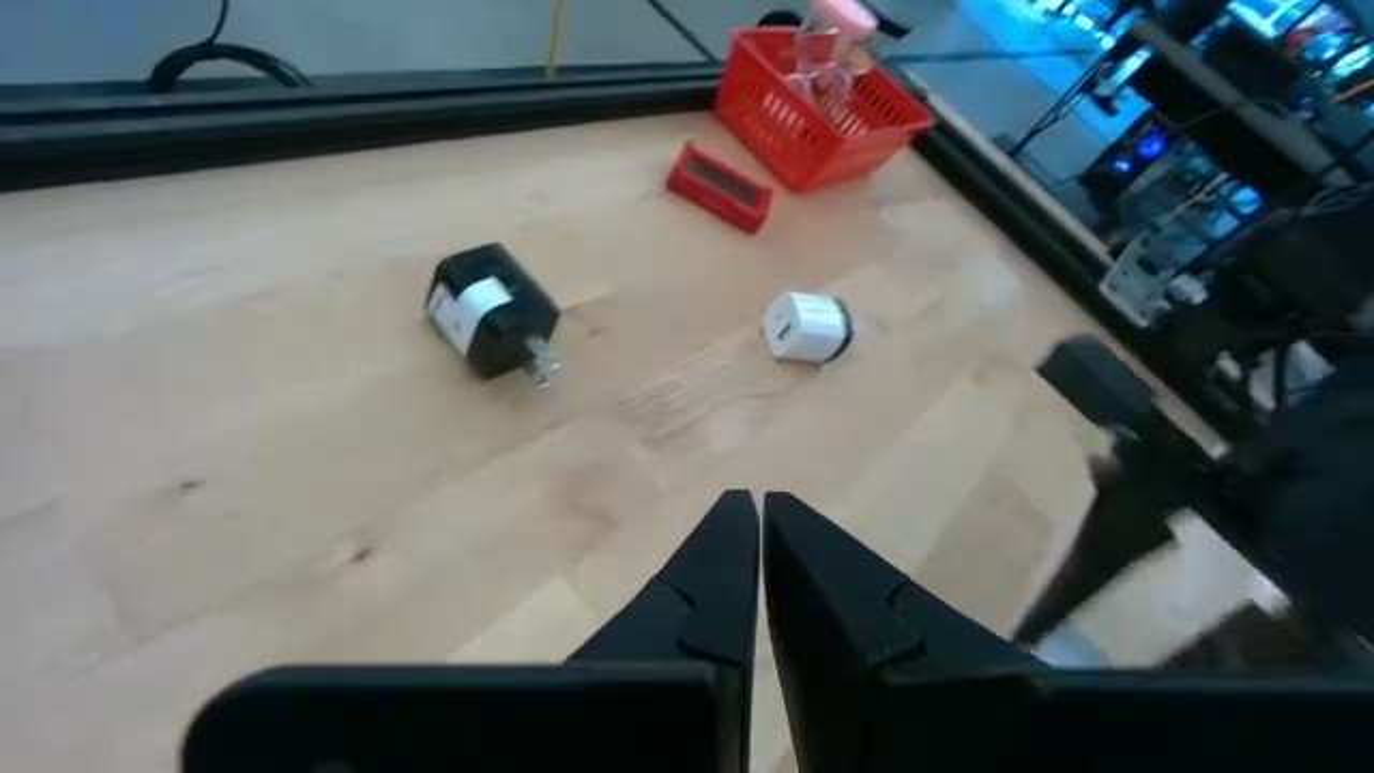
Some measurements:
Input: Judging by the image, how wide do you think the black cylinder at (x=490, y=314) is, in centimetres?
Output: 3.8
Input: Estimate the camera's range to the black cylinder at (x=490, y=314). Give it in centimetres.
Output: 24.4
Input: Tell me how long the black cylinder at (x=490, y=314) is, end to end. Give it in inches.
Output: 2.2
